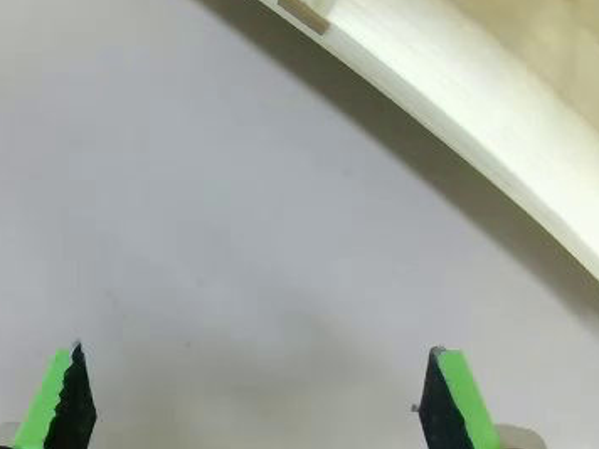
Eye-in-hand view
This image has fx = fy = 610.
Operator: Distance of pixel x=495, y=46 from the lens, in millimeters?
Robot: Somewhere near 214 millimetres.
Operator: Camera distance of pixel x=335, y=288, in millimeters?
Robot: It's about 262 millimetres away.
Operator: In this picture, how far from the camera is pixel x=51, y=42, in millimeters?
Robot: 246 millimetres from the camera.
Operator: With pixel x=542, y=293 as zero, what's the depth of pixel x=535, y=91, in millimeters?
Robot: That's about -68 millimetres.
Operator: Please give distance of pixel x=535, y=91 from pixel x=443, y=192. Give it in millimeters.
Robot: 74 millimetres
